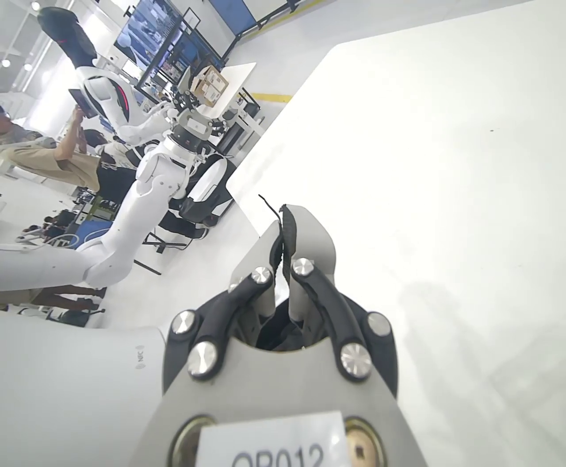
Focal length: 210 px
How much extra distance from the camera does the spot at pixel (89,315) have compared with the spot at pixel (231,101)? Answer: 2.424 m
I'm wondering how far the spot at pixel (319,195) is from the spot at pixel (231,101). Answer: 1.368 m
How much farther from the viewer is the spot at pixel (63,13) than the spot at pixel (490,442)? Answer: 0.927 m
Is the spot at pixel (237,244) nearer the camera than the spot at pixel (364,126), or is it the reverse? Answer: The spot at pixel (364,126)
